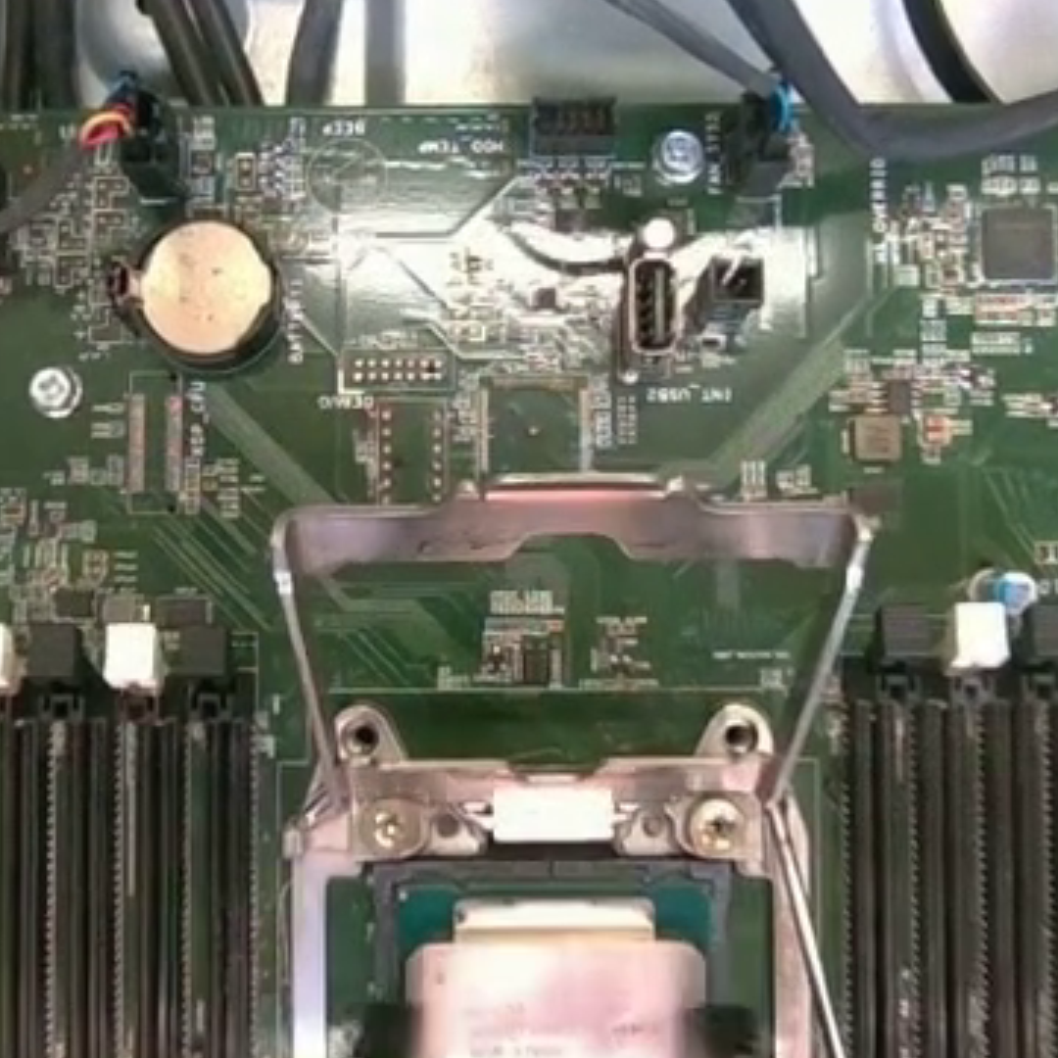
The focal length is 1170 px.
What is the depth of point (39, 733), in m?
0.169
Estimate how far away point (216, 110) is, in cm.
17.8
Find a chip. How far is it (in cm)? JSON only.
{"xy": [1018, 248], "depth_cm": 17.5}
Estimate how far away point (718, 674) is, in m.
0.173
